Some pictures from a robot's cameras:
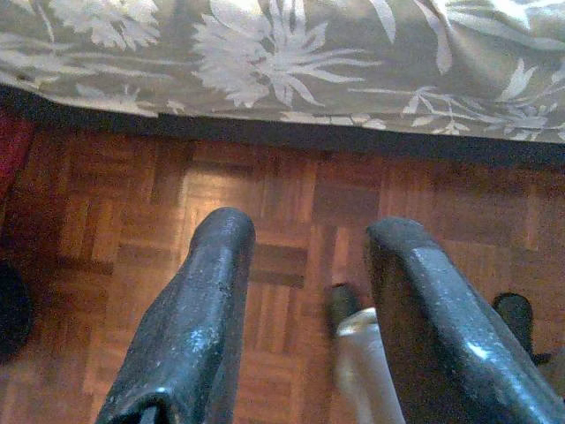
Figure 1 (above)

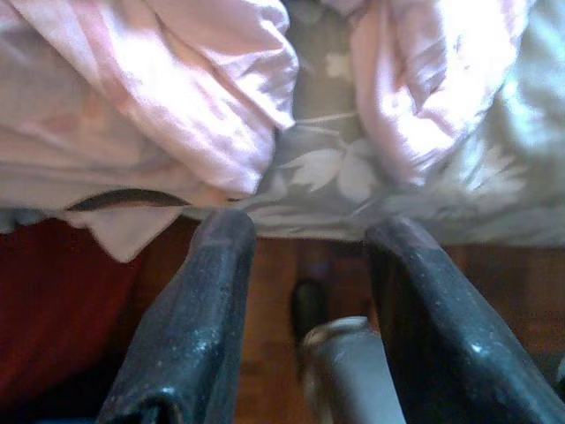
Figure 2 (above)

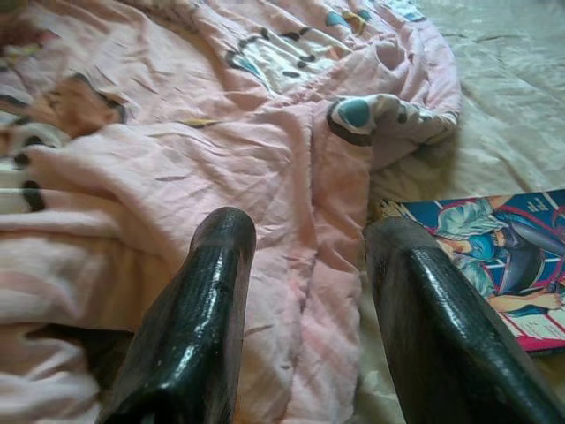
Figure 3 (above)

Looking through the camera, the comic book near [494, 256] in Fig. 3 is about 0.307 meters away.
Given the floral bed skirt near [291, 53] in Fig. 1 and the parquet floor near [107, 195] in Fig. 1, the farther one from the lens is the parquet floor.
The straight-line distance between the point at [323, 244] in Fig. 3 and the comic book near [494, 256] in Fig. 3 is 0.156 meters.
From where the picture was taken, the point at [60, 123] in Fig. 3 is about 0.357 meters away.
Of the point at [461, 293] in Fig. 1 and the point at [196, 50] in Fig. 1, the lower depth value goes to the point at [461, 293] in Fig. 1.
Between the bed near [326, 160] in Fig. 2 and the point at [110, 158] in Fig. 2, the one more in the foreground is the point at [110, 158] in Fig. 2.
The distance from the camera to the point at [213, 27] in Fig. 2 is 0.185 meters.
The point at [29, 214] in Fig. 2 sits 0.283 meters from the camera.
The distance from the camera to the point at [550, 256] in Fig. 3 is 0.311 meters.
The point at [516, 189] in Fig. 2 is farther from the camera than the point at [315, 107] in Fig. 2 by 0.052 meters.
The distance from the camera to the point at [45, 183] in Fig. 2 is 0.232 meters.
